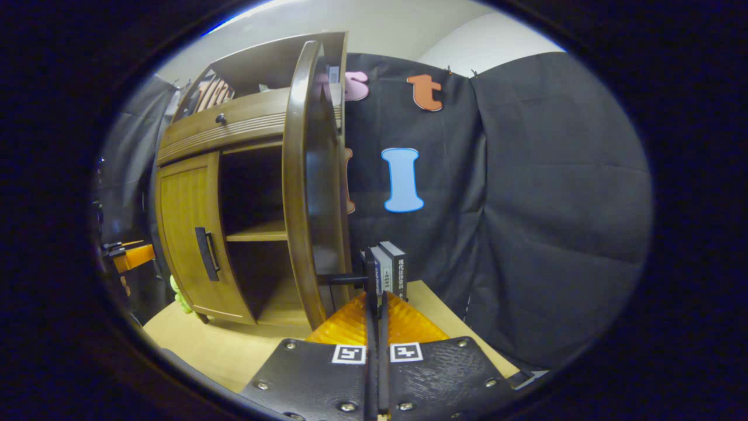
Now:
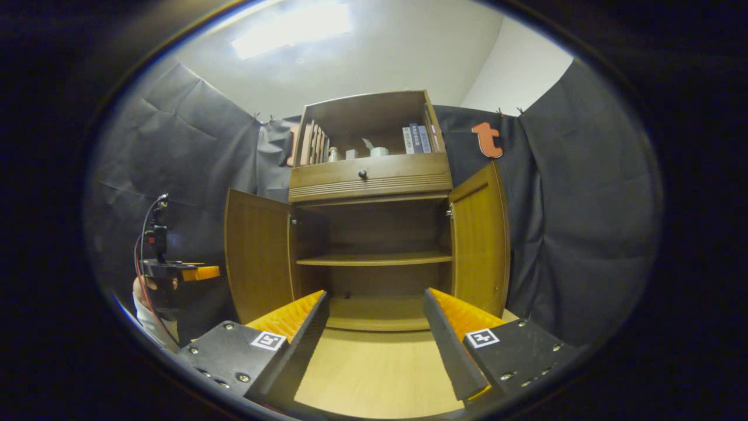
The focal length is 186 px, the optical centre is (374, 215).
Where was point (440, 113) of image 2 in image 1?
[371, 60]
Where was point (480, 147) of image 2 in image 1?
[414, 97]
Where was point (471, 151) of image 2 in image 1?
[401, 100]
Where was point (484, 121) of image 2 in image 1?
[424, 74]
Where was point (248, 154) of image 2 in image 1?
[153, 122]
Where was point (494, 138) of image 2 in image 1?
[434, 91]
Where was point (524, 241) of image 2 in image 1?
[459, 212]
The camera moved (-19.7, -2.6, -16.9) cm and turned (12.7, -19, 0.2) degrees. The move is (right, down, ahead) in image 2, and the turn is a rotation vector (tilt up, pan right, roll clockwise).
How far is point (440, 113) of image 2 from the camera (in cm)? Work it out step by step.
In image 1: (371, 60)
Lens distortion: too large to triangulate
Depth by eye ~ 100.1 cm
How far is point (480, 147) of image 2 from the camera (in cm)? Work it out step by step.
In image 1: (414, 97)
Lens distortion: too large to triangulate
Depth by eye ~ 93.0 cm
